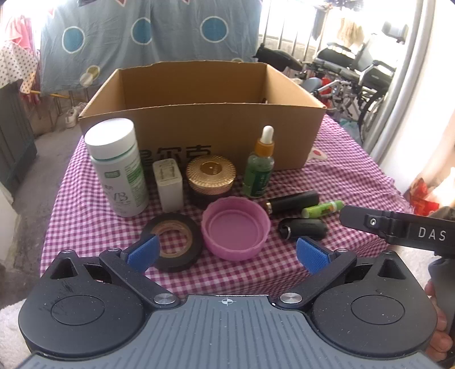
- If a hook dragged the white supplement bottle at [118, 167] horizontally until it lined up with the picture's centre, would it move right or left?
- Right
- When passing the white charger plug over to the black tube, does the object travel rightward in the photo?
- Yes
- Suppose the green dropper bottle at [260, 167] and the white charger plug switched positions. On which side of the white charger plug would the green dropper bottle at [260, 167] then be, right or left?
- Left
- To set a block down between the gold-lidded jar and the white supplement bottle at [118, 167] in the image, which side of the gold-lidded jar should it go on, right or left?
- Left
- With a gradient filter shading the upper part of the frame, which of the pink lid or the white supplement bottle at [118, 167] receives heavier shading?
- The white supplement bottle
